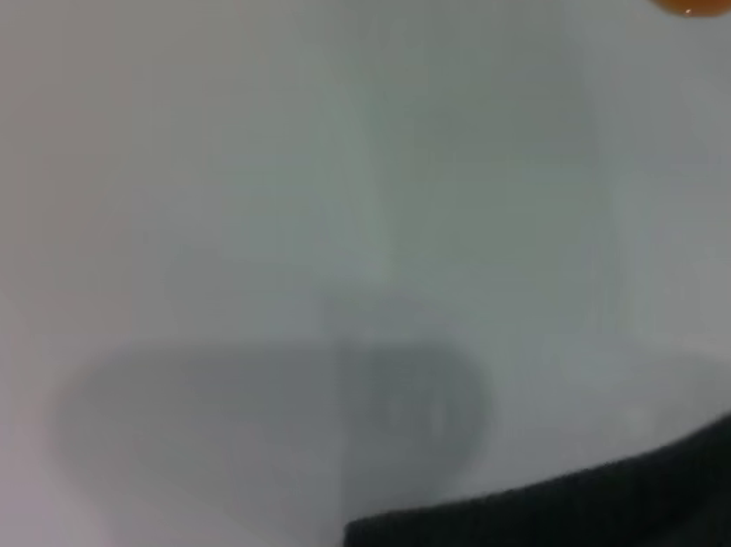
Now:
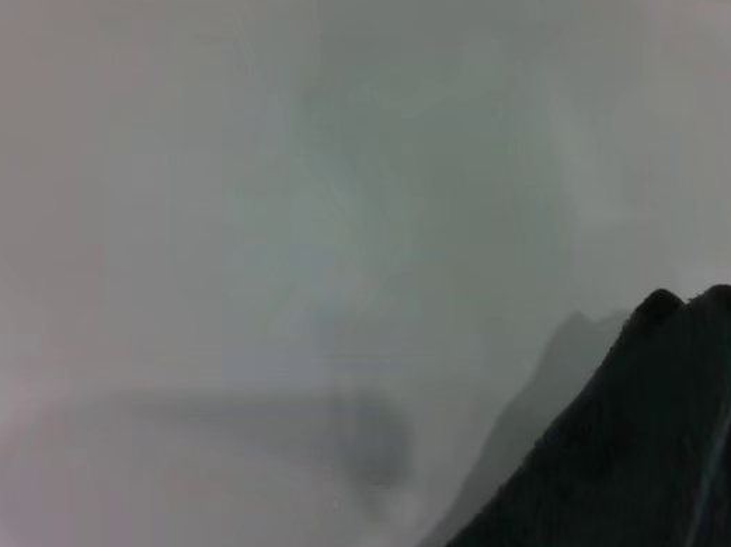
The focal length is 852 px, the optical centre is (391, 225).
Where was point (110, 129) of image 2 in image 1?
out of view
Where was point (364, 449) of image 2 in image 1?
[382, 6]
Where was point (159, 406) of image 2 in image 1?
out of view
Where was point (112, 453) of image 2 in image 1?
[152, 24]
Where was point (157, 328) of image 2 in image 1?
out of view
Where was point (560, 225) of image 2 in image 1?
out of view
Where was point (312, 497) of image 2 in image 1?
[338, 48]
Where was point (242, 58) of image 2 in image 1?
out of view
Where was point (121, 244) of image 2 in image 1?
out of view
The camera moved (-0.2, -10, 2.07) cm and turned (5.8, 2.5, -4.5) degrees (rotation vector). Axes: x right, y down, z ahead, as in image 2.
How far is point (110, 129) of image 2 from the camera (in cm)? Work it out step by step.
Match in image 1: out of view, so can't triangulate
Depth by eye ~ 26.3 cm
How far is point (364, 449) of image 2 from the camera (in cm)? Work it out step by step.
Match in image 1: (382, 6)
Lens distortion: small
With the camera's turn undone = (382, 6) rotated by (-5.8, -2.5, 4.5) degrees = (359, 94)
Disparity in y = 94 - 449 = -355 px
Pixels from centre = 94 - 225 = -131 px
Depth = (focal length * move down - pixels from centre * move ahead) / disparity = (852 * (-10) - (-131) * 2.07) / (-355) = (-8520 - (-271.17)) / (-355) = -8248.83 / (-355) = 23.2 cm
